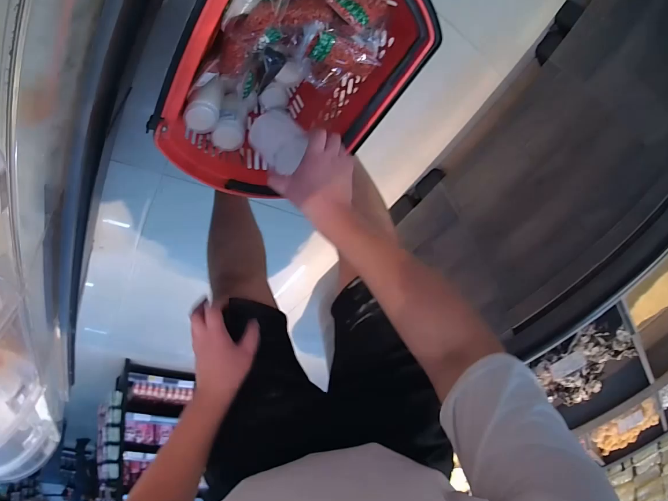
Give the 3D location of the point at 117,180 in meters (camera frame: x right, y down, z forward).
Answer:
(-0.634, -0.218, 0.903)

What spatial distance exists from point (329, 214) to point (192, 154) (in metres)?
0.283

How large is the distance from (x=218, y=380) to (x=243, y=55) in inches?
20.34

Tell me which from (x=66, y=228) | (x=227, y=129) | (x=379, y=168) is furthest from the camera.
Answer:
(x=379, y=168)

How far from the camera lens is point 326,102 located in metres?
0.635

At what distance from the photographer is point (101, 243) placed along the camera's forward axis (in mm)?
1107

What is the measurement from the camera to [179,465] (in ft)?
1.121

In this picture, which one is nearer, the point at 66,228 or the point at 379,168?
the point at 66,228

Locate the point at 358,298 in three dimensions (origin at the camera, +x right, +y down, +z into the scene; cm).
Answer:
(3.8, 7.4, 55.1)

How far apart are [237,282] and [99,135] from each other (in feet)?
1.549

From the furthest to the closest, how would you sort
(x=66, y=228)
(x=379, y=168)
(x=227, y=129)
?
(x=379, y=168)
(x=227, y=129)
(x=66, y=228)

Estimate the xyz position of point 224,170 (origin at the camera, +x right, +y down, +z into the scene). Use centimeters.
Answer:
(-19.7, -15.0, 62.2)

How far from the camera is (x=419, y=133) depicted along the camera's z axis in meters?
1.066

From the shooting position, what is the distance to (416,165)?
1147 millimetres

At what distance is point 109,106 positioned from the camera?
0.593 meters

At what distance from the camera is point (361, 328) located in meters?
0.537

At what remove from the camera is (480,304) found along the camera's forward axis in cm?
86.4

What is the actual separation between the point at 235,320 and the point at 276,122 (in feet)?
1.028

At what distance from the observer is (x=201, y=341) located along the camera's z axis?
1.532ft

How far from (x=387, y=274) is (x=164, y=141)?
0.396 meters

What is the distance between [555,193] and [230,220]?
756 millimetres

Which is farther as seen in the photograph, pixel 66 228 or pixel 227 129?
pixel 227 129
